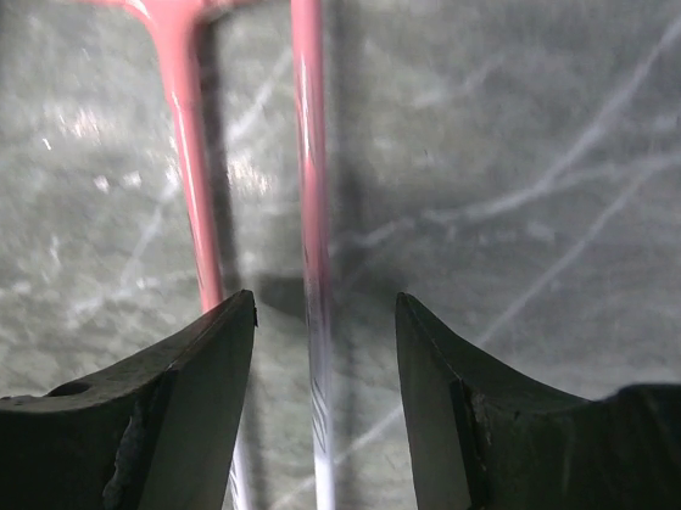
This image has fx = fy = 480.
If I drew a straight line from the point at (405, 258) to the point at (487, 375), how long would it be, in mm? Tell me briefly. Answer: About 65 millimetres, straight-line.
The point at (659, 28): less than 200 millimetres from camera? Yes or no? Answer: yes
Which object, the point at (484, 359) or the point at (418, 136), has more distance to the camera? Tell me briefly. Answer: The point at (418, 136), I'd say.
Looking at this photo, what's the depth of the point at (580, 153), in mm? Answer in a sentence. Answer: Its depth is about 126 millimetres.
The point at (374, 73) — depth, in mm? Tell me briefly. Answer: Close to 123 millimetres.
